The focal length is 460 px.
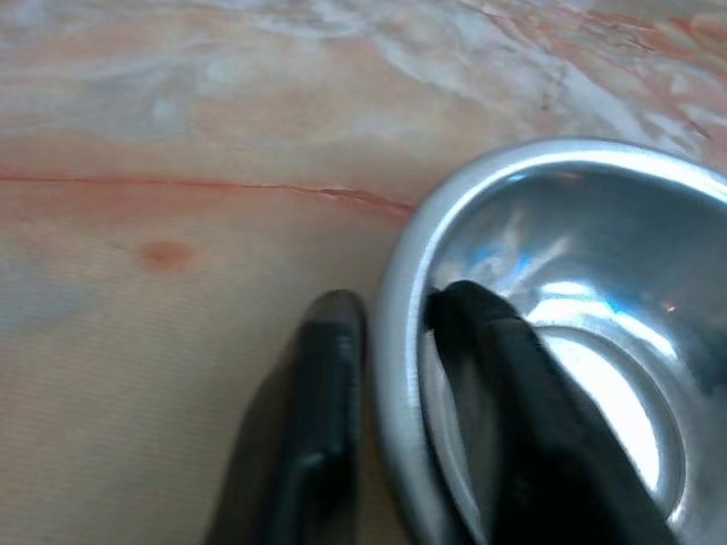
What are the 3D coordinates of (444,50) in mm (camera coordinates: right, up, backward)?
(32, 93, -192)

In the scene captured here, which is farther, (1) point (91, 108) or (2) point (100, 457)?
(1) point (91, 108)

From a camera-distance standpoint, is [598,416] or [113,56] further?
[113,56]

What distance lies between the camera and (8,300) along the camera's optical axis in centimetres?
10.1

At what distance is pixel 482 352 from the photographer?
0.237 feet

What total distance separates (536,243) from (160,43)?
14.1cm

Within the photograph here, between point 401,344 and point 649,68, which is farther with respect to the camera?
point 649,68

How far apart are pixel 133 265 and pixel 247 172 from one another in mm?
42

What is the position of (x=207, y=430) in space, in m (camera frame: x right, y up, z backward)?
(-0.033, -0.032, -0.094)

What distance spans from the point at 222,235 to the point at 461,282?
0.06m

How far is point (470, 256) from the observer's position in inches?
4.89

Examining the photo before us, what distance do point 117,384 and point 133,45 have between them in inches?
4.68

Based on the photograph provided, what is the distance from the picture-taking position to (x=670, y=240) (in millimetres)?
127

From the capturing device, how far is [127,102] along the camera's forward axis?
5.50 inches

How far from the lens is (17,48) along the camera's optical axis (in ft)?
0.47

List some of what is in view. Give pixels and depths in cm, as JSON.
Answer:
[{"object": "bowl", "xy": [591, 342], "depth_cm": 13.5}]

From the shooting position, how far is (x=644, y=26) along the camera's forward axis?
0.818 ft

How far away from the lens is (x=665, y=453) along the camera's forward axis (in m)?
0.12
